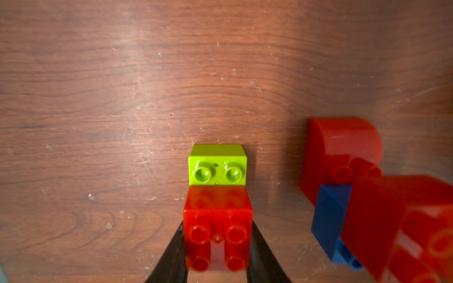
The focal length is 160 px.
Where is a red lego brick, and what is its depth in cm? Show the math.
Pixel: (217, 213)
Edge pixels: (184, 228), (251, 228)
Size in pixels = 251 - 184 = 67 px
Physical size: about 3.1 cm
Depth = focal length * physical size / size in pixels = 160 * 3.1 / 67 = 7.4 cm
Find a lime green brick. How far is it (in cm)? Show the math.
Pixel: (217, 162)
Edge pixels: (188, 164), (246, 164)
Size in pixels = 246 - 188 = 58 px
Physical size: about 3.2 cm
Depth = focal length * physical size / size in pixels = 160 * 3.2 / 58 = 8.8 cm
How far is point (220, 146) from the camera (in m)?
0.098
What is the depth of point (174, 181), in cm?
11.0
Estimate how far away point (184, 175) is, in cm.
10.9
